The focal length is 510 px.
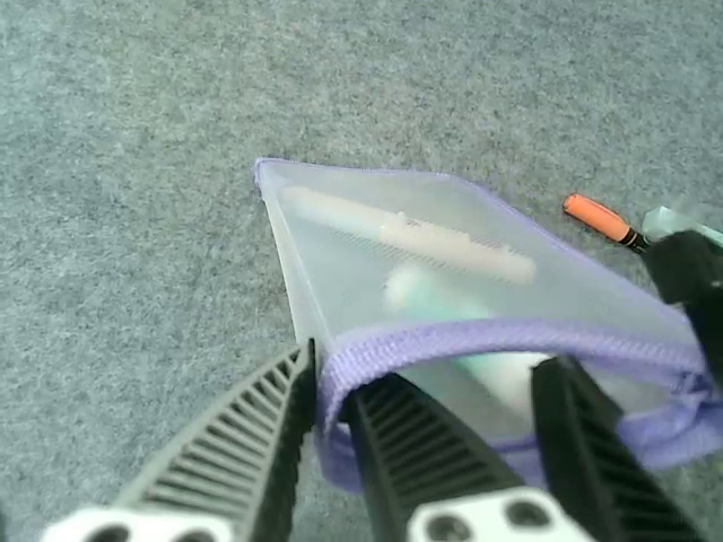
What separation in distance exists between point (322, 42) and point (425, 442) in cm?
29.6

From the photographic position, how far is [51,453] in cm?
24.9

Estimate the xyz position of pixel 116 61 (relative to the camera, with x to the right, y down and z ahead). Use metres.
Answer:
(-0.144, -0.124, 0.304)

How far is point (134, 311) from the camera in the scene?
0.888 ft

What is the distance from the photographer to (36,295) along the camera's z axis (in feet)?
0.87

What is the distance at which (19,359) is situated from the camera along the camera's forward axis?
0.26 m

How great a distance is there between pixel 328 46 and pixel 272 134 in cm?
7.3

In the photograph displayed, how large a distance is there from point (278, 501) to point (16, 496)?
22.2 centimetres

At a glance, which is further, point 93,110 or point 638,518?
point 93,110

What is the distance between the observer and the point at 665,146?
353 mm

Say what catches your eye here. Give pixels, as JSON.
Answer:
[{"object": "teal stick", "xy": [451, 306]}]

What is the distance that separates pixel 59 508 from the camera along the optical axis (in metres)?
0.24

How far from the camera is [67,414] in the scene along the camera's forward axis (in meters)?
0.25

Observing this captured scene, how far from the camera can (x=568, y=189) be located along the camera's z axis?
33.2 cm

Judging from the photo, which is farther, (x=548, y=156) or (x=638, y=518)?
(x=548, y=156)

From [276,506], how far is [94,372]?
8.27 inches

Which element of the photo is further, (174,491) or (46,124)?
(46,124)

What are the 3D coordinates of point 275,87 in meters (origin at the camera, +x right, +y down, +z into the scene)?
(-0.052, -0.113, 0.316)
